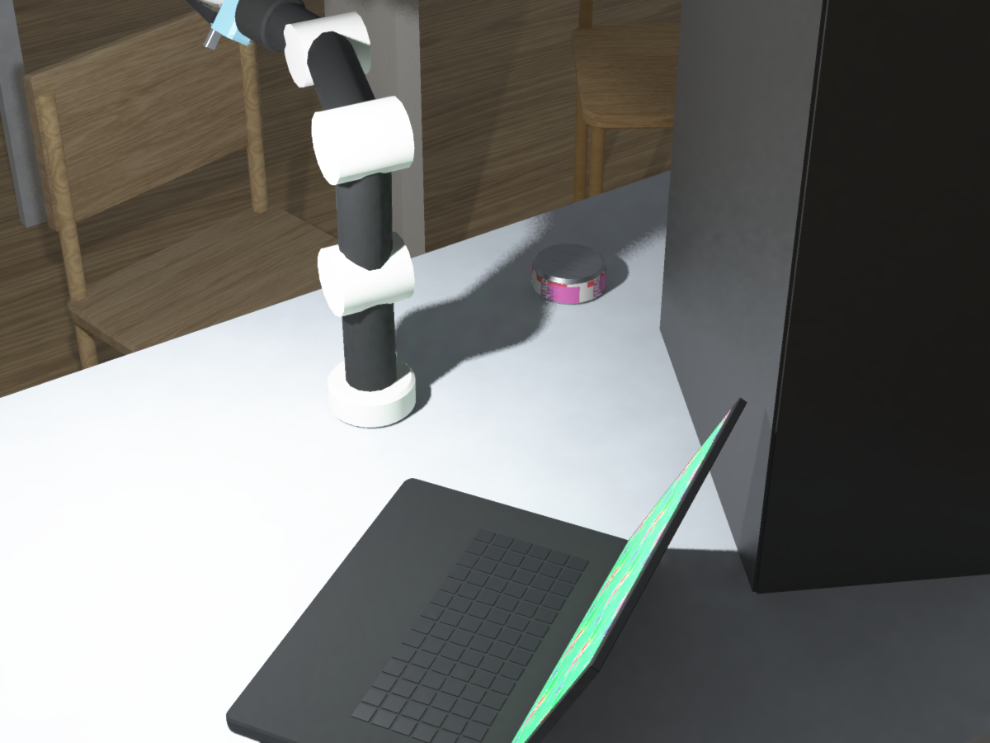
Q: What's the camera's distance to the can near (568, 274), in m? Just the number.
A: 1.98
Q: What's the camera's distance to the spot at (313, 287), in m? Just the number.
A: 2.81
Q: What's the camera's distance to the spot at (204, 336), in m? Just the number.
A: 1.94
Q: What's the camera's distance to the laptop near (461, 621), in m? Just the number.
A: 1.56
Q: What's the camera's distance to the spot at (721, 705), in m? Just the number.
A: 1.49
